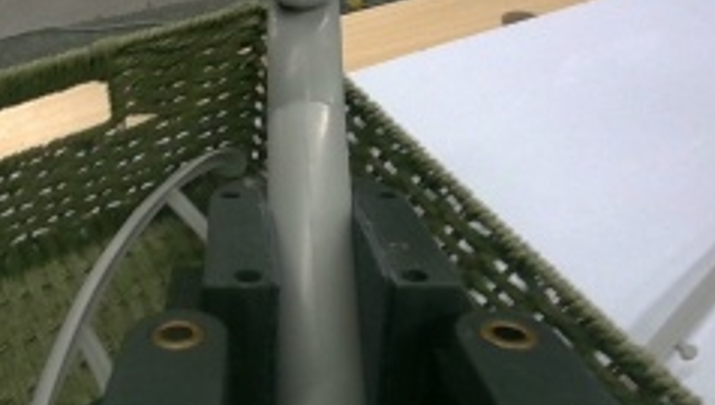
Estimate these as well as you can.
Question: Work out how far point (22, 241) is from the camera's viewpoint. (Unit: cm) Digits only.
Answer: 34.0

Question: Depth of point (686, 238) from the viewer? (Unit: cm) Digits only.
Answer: 45.7

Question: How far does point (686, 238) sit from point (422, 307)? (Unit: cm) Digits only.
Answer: 42.5

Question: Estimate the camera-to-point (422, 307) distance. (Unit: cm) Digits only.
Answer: 8.2

